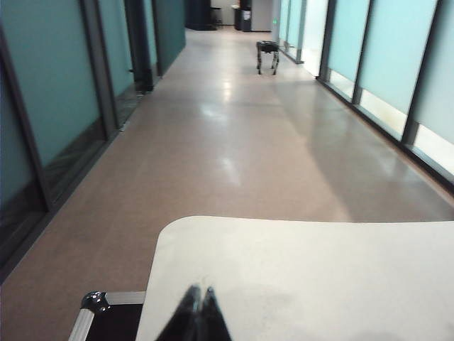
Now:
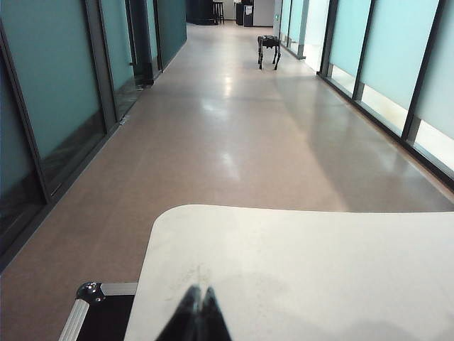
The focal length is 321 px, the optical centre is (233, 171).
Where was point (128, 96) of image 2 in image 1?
[128, 103]
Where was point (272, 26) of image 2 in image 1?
[270, 31]
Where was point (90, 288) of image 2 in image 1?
[94, 297]
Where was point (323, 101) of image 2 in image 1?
[322, 106]
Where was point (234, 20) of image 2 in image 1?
[232, 25]
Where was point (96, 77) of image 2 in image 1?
[96, 84]
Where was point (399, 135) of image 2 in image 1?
[399, 139]
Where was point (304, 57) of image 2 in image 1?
[303, 61]
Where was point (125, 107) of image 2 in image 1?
[125, 113]
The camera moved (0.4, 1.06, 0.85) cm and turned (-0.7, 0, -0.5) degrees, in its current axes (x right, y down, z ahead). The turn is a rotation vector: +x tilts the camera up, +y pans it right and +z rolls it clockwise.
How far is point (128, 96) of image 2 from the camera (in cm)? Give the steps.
Match in image 1: (128, 103)
Lens distortion: small
Without the rotation = (128, 103) rotated by (0.7, 0, 0.5) degrees = (128, 98)
Disparity in y = 98 - 96 = 2 px, too small to triangulate
Depth by eye ≈ 274.3 cm
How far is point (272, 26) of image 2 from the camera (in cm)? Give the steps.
Match in image 1: (270, 31)
Lens distortion: small
Without the rotation = (270, 31) rotated by (0.7, 0, 0.5) degrees = (271, 27)
Disparity in x = 271 - 272 = -1 px, too small to triangulate
Depth by eye ≈ 553.1 cm
